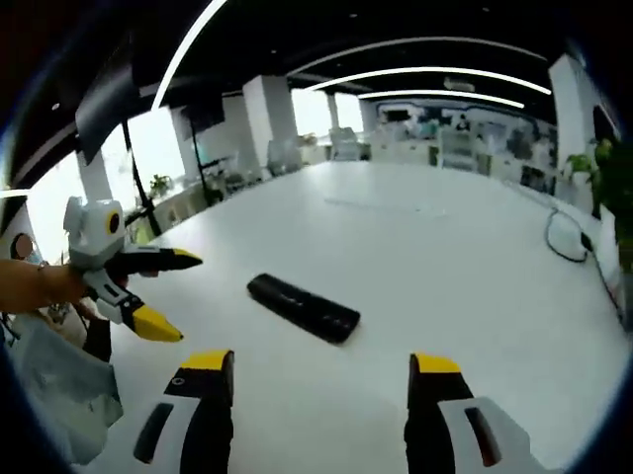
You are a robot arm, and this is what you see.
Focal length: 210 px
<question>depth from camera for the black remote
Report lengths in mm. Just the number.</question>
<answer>201</answer>
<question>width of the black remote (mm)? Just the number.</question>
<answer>37</answer>
